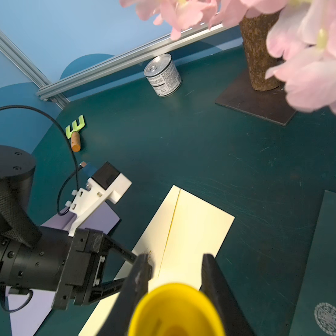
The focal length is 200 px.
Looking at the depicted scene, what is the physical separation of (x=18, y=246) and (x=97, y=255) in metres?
0.08

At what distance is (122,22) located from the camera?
53.5 cm

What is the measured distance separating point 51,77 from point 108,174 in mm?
693

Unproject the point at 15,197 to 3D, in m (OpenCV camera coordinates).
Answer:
(-0.143, 0.025, 0.194)

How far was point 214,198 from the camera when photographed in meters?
0.30

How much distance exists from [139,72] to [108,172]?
0.45 metres

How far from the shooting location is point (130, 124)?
0.51m

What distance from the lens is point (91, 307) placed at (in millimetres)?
300

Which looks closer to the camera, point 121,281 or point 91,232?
point 91,232

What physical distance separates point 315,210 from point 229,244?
10.2 centimetres

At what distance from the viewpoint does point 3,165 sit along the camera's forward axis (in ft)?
0.62

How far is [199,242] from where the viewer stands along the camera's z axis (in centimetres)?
27.5

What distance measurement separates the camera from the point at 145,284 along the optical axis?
92 millimetres

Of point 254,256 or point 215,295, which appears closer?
point 215,295

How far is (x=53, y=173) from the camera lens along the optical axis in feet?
1.83

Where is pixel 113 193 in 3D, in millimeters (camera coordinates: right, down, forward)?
(-70, 28, 264)

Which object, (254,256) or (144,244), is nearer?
(254,256)
